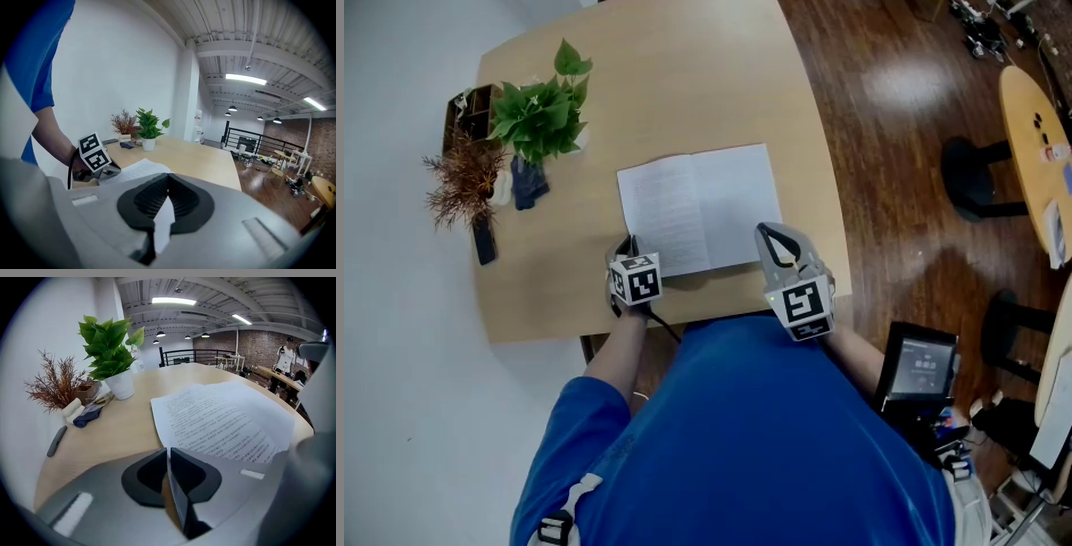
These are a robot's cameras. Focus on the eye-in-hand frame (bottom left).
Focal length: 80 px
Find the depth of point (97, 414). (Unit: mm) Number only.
210
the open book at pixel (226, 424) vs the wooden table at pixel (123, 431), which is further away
wooden table
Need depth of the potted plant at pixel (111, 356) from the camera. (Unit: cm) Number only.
18.9
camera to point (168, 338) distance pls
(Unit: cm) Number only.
450.0
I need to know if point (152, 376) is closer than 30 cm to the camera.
No
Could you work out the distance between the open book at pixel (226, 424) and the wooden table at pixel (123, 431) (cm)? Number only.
20.6
